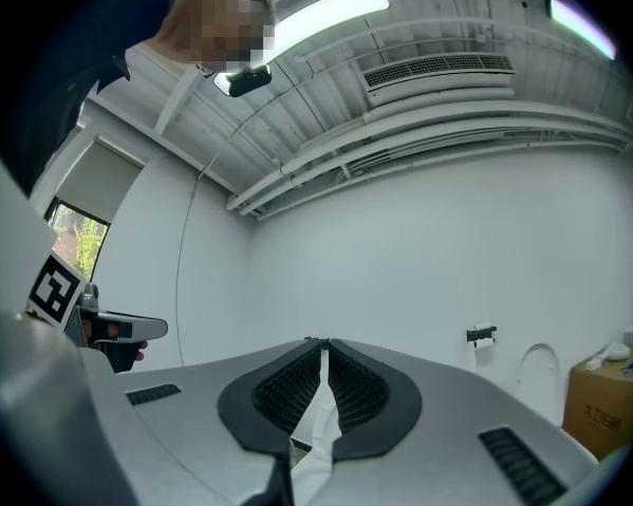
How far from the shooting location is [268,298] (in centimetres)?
163.2

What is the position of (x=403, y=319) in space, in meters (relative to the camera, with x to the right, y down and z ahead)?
(0.575, 0.439, 0.922)

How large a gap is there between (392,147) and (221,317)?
96.44 inches

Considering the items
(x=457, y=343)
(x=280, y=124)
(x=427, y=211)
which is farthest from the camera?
(x=280, y=124)

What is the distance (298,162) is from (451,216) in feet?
4.389

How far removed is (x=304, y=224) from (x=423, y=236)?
1164 mm

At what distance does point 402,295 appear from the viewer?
983 mm

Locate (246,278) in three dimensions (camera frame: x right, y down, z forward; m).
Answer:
(-0.912, 0.324, 1.977)

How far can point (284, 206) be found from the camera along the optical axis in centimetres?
193.4

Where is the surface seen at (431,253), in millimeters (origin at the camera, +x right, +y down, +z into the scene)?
(810, -9, 971)

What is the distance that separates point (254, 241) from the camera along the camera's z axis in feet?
7.180

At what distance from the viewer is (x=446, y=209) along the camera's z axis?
1.001 m

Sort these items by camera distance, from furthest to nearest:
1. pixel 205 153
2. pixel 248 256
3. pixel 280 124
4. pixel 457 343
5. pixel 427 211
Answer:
pixel 248 256 → pixel 205 153 → pixel 280 124 → pixel 427 211 → pixel 457 343

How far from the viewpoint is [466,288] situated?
76.6 cm

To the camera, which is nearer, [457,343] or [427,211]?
[457,343]

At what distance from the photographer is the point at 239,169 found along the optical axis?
1785 millimetres

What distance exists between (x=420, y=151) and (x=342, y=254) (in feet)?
4.029

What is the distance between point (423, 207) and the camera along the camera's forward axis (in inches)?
43.73

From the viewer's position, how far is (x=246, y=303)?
1807mm

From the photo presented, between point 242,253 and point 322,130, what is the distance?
172.8 centimetres

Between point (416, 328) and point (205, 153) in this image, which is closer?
point (416, 328)

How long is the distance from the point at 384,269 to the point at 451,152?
4.110 feet

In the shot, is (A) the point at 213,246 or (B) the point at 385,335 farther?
(A) the point at 213,246
